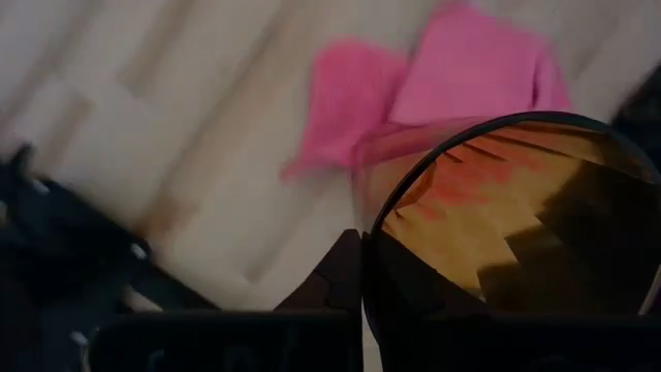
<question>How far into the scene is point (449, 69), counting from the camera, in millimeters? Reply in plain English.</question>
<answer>Point (449, 69) is at a depth of 317 mm.</answer>
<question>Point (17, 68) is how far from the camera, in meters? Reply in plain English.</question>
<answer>Measured from the camera, point (17, 68) is 0.31 m away.</answer>
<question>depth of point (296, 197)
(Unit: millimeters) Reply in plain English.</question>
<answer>Point (296, 197) appears at a camera distance of 341 mm.</answer>
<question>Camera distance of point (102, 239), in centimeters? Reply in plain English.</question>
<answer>From where the picture was taken, point (102, 239) is about 32 cm away.</answer>
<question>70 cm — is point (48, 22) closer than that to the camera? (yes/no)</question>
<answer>Yes</answer>
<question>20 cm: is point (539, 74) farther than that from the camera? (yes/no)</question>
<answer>Yes</answer>
